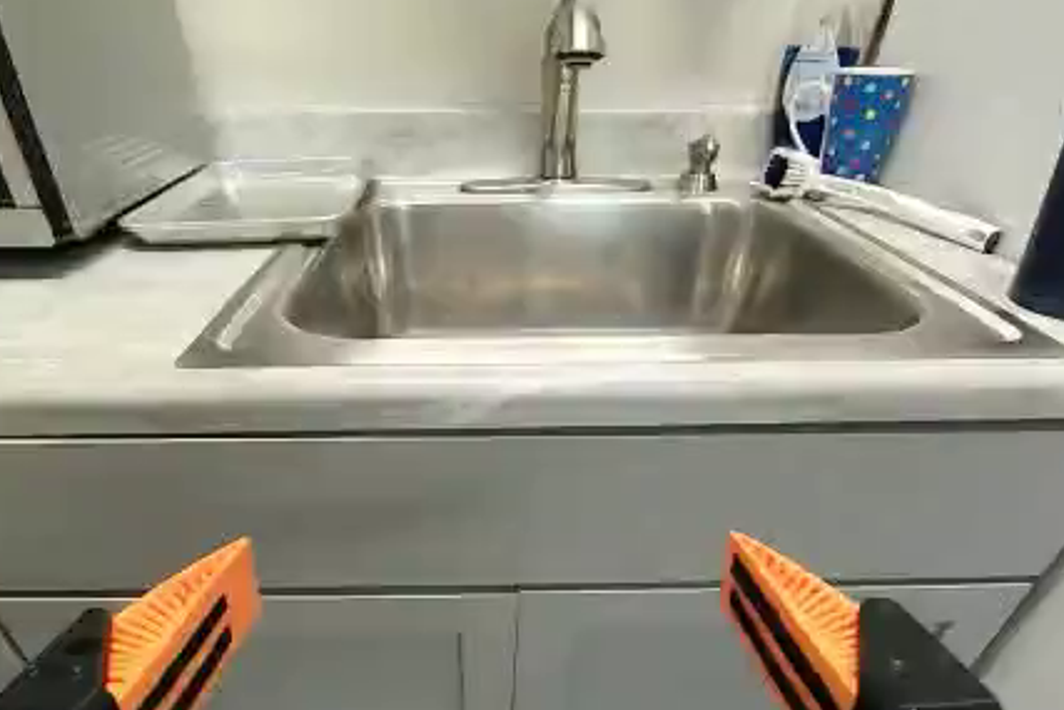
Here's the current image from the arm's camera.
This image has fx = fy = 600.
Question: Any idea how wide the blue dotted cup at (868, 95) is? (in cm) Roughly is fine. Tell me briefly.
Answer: Looks like 8 cm.

